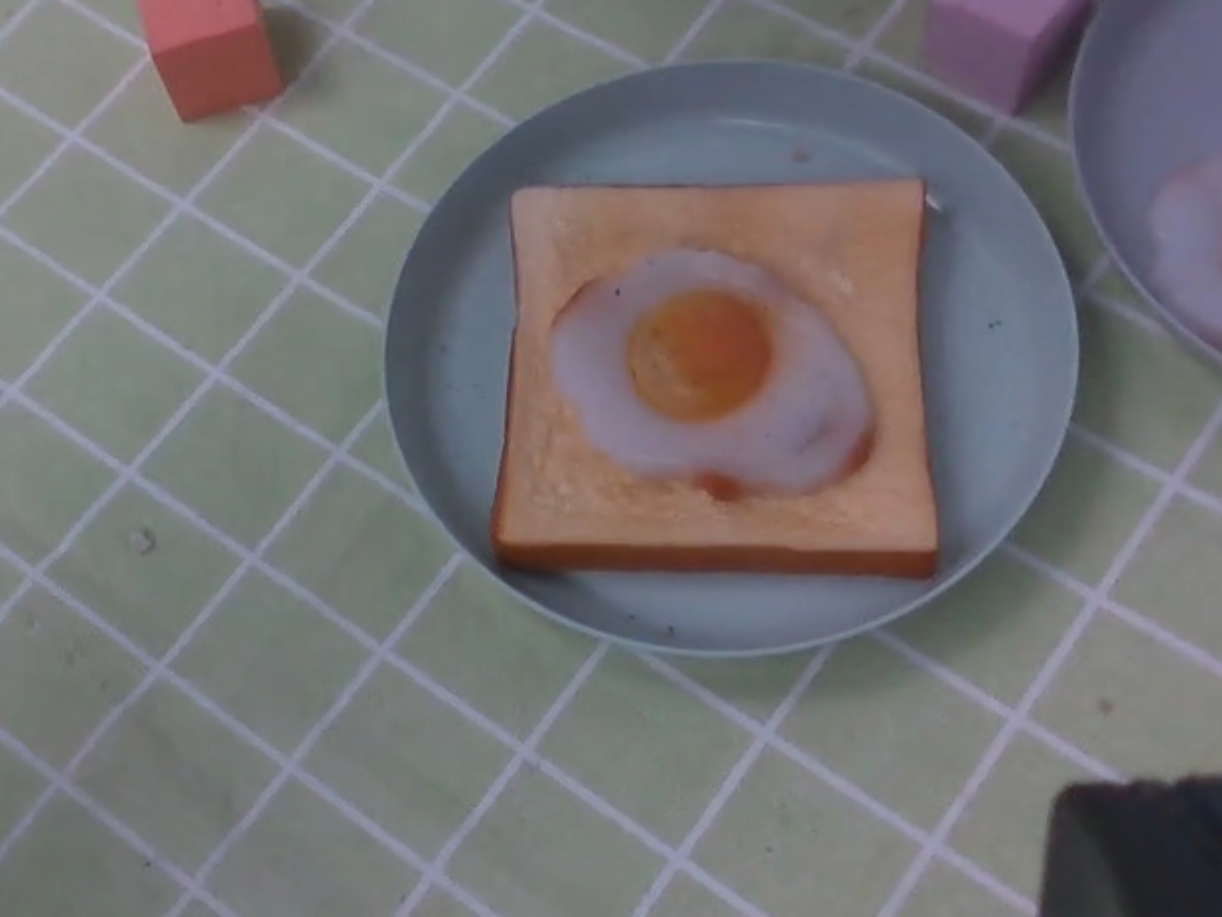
the toast at (x=832, y=233) est. width ... 11.2cm.
the teal plate at (x=700, y=121) real width ... 18.9cm.
3D dist the toast at (x=832, y=233) to the teal plate at (x=700, y=121) ... 6.5cm.
